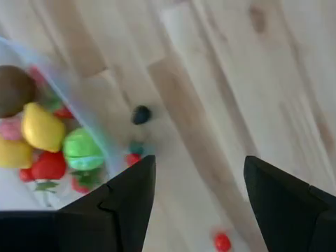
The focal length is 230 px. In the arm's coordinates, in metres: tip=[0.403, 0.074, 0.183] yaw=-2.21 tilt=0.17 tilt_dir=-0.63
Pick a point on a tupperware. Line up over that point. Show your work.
Tupperware: pixel (1, 45)
Going straight down, the gripper lands at: (192, 116)
Offset right in the image ~ -0.237 m
Offset up in the image ~ 0.089 m
Image right, in the arm's axes = (cos(yaw), sin(yaw)) = (cos(-2.21), sin(-2.21)) = (-0.597, -0.803)
Image up, in the arm's axes = (-sin(yaw), cos(yaw)) = (0.803, -0.597)
Move = offset right * image right + offset up * image up = -0.237 * (-0.597, -0.803) + 0.089 * (0.803, -0.597) = (0.213, 0.137) m
Target = tip + move = (0.403, 0.074) + (0.213, 0.137) = (0.616, 0.211) m
Length of the move = sqrt(0.213**2 + 0.137**2) = 0.253 m
Lined up before moving (within 0.02 m)? 0.253 >= 0.02, so no
